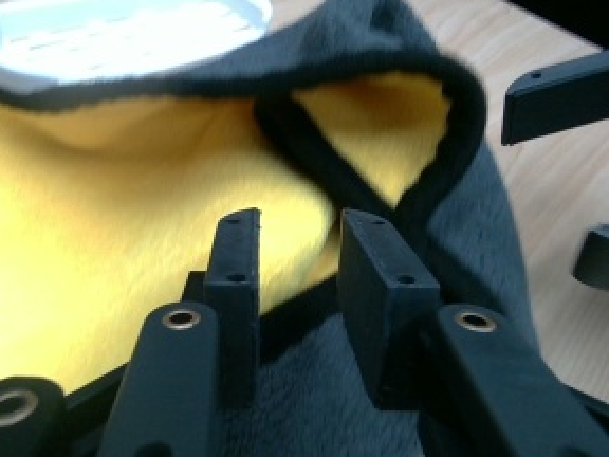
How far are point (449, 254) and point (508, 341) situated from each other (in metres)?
0.07

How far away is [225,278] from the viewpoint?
0.242 ft

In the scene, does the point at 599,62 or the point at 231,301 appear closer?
the point at 231,301

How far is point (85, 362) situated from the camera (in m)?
0.11

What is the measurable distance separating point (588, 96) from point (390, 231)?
0.365 ft

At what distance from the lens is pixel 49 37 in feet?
0.73

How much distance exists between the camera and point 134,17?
0.832ft

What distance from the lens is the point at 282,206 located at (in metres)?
0.12

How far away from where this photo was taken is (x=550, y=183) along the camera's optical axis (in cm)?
27.6

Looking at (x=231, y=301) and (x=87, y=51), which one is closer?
(x=231, y=301)

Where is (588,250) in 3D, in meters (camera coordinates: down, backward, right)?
(0.006, -0.128, 0.074)

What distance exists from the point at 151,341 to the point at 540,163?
0.28m

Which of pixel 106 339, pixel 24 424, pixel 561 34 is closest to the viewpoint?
pixel 24 424

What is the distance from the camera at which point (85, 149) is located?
0.531ft

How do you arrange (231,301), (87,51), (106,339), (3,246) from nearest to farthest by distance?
(231,301), (106,339), (3,246), (87,51)

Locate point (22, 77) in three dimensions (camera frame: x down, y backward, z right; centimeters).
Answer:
(-6.4, -18.1, -12.0)

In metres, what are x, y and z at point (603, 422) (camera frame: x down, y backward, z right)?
(0.025, -0.064, 0.039)

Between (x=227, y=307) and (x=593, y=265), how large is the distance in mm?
103

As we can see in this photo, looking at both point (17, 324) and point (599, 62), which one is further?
point (599, 62)

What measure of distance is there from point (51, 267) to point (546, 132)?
0.17m

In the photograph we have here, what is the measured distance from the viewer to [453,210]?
0.483 ft

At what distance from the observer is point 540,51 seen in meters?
0.40

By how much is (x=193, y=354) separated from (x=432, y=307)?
3.9 centimetres
